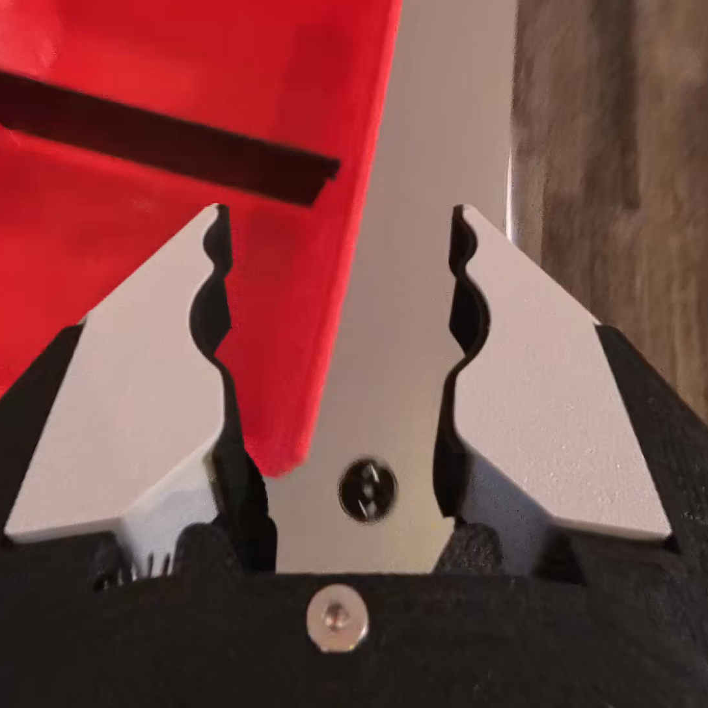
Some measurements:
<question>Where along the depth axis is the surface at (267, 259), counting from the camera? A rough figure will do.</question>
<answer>0.31 m.</answer>
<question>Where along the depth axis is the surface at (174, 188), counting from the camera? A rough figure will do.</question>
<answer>0.31 m.</answer>
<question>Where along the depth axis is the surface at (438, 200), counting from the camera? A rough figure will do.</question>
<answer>0.34 m.</answer>
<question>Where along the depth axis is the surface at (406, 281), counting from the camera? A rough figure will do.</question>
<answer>0.33 m.</answer>
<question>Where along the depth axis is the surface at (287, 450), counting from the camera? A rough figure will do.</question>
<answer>0.23 m.</answer>
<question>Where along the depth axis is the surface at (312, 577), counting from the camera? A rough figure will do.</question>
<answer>0.06 m.</answer>
